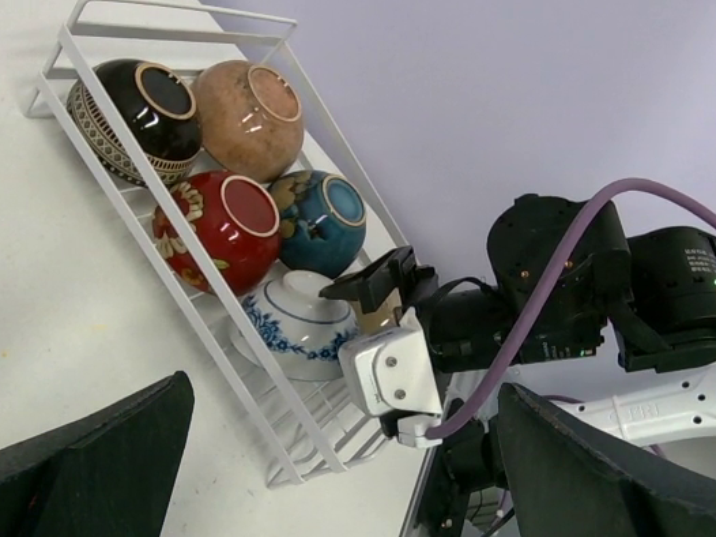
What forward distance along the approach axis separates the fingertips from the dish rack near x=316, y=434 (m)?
0.121 meters
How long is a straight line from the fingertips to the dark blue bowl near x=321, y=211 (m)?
0.398 meters
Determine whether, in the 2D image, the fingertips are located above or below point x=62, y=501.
above
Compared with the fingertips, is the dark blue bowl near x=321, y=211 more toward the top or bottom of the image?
top
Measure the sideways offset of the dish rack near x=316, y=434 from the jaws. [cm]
3.3 centimeters left
